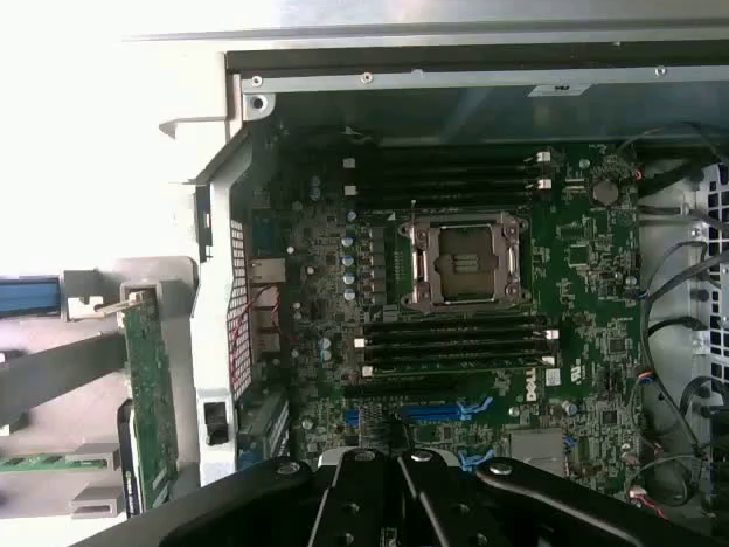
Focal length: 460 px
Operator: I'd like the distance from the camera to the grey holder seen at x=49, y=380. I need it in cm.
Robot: Maybe 27.5 cm.
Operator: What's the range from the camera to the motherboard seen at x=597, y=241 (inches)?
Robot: The motherboard seen at x=597, y=241 sits about 14.4 in away.
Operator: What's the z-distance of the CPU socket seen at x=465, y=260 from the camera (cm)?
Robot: The CPU socket seen at x=465, y=260 sits about 35.9 cm away.
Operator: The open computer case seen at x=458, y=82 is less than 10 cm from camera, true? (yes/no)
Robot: no
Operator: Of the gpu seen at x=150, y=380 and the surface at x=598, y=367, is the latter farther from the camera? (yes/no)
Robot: yes
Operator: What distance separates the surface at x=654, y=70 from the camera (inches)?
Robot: Somewhere near 8.4 in.
